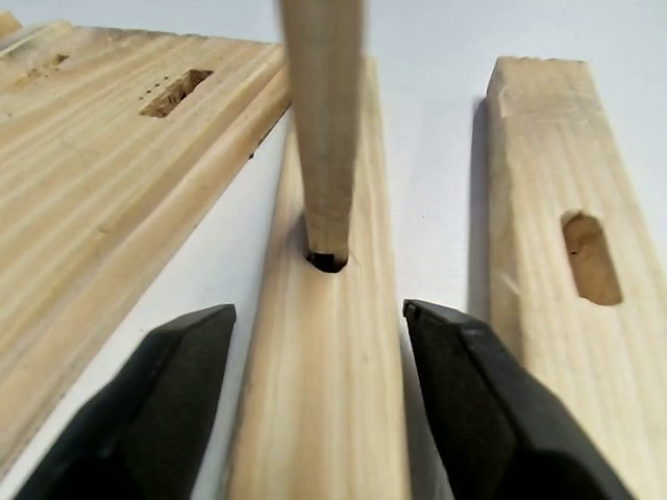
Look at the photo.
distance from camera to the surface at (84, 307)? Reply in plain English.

It's 0.104 metres away.

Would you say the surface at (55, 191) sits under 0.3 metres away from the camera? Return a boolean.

True

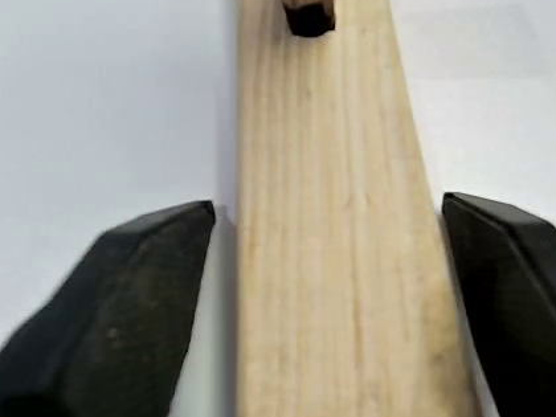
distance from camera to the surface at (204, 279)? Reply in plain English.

It's 0.100 metres away.

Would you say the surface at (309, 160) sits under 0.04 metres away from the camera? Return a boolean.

False

